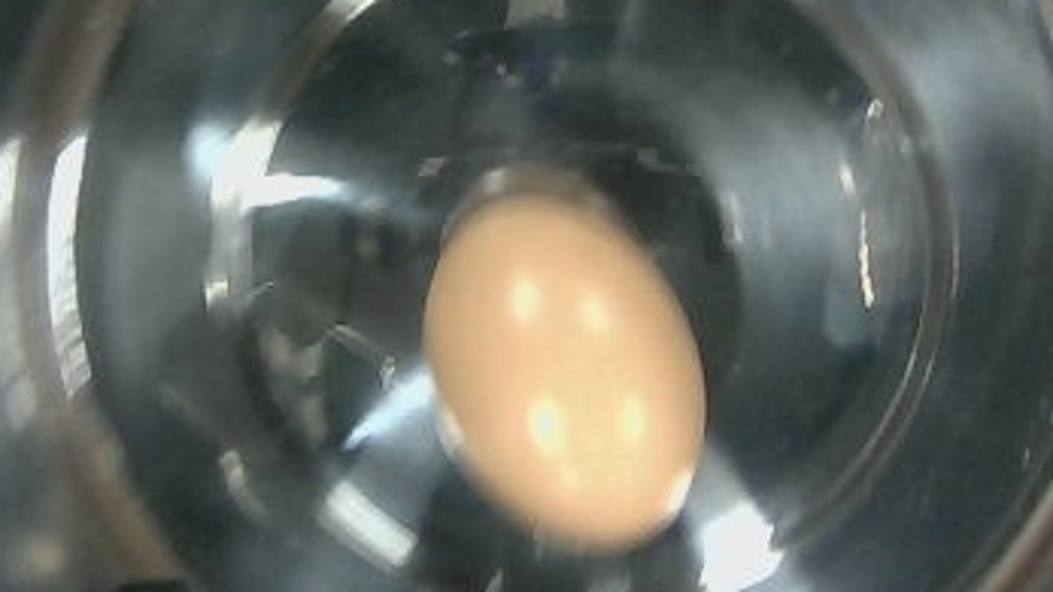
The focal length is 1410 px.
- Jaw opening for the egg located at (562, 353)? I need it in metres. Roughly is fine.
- 0.05 m
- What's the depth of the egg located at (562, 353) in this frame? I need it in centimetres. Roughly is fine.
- 23 cm
